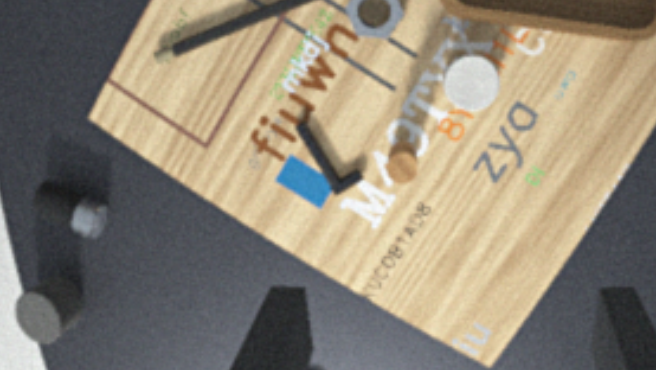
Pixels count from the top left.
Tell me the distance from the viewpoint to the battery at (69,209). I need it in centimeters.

The battery at (69,209) sits about 43.4 centimeters away.

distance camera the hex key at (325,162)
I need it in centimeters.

42.2 centimeters or so.

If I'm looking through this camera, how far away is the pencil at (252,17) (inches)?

It's about 16.1 inches away.

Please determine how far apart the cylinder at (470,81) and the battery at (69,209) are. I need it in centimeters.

Just about 28.3 centimeters.

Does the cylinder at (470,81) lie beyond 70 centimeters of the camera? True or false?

False.

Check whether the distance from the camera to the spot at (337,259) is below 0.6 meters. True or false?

True.

